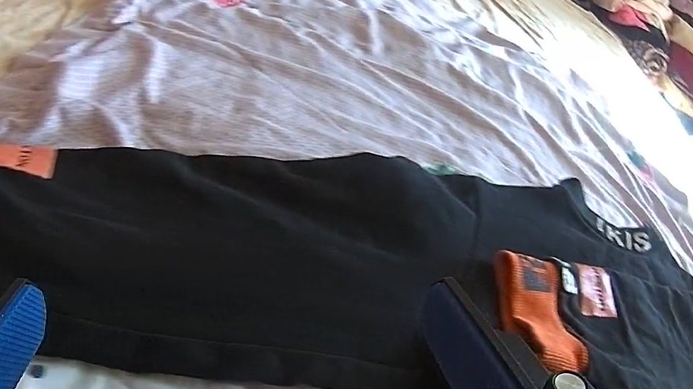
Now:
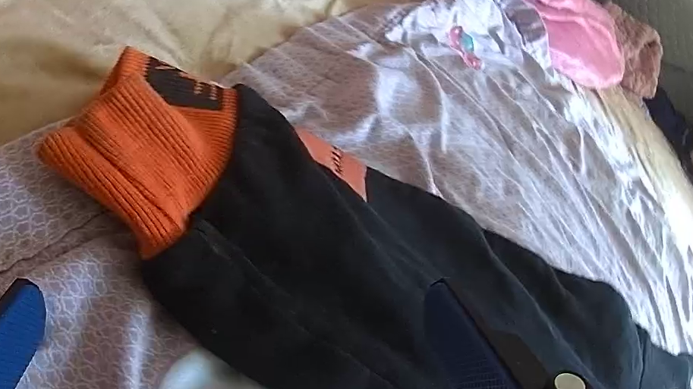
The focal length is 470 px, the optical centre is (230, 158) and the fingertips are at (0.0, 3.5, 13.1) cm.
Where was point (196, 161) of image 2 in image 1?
out of view
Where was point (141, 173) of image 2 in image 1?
out of view
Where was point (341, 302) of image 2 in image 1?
[4, 261]
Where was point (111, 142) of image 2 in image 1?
out of view
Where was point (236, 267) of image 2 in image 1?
out of view
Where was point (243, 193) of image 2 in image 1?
out of view
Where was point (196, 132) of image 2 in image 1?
out of view
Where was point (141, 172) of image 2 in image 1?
out of view
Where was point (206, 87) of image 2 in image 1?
out of view
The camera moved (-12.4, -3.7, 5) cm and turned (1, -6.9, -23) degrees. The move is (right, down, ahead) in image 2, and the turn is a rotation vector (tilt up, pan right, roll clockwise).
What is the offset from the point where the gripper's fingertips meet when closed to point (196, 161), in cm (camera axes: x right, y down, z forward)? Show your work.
In image 1: out of view, so can't triangulate
Depth ≈ 15.3 cm
Right of the camera = (x - centre x) * depth / focal length = (196 - 230) * 15.3 / 470 = -1.1 cm
Down from the camera = (y - centre y) * depth / focal length = (161 - 158) * 15.3 / 470 = 0.1 cm
Offset = (right, down, depth) - fingertips = (-1.1, 0.1, 15.3) - (0.0, 3.5, 13.1) = (-1.1, -3.4, 2.2) cm
Would closing now pinch that exact spot? no
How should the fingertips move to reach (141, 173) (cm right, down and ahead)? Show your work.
In image 1: out of view, so can't triangulate
Depth ≈ 13.7 cm
Right of the camera = (x - centre x) * depth / focal length = (141 - 230) * 13.7 / 470 = -2.6 cm
Down from the camera = (y - centre y) * depth / focal length = (173 - 158) * 13.7 / 470 = 0.4 cm
Offset = (right, down, depth) - fingertips = (-2.6, 0.4, 13.7) - (0.0, 3.5, 13.1) = (-2.6, -3.1, 0.6) cm
Would closing now pinch that exact spot? no
